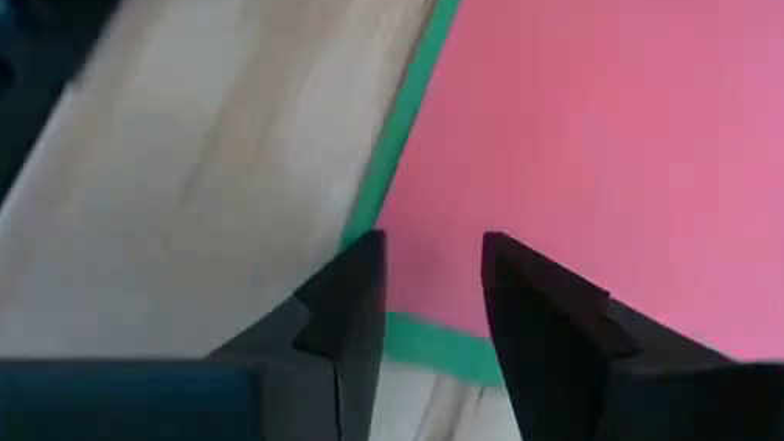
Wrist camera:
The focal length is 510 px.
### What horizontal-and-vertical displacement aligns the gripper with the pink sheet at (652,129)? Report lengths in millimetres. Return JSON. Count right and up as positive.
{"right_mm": 62, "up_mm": 17}

